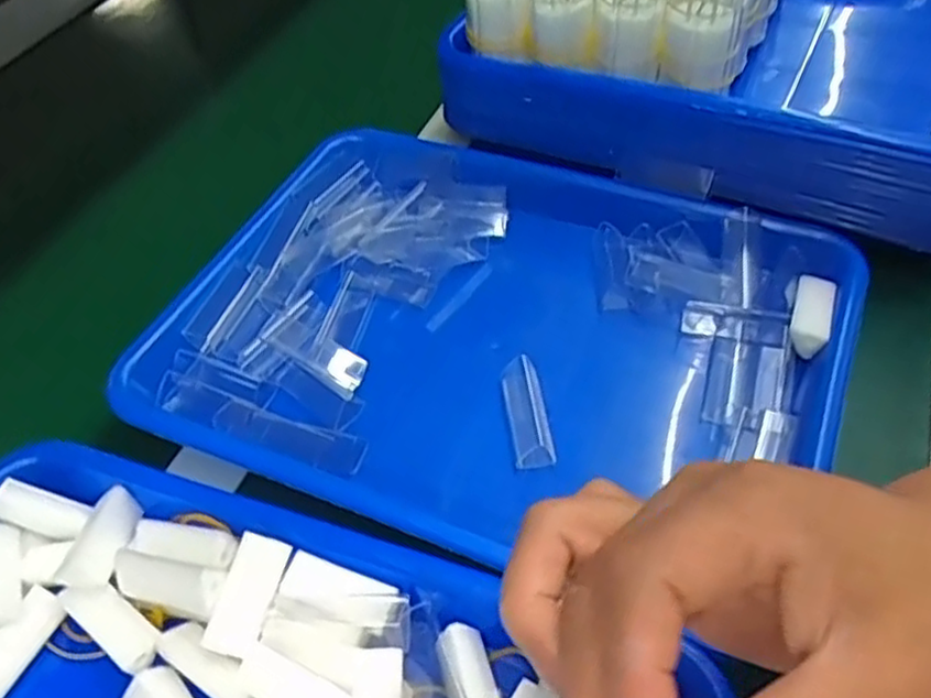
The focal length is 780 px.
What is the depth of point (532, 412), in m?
0.37
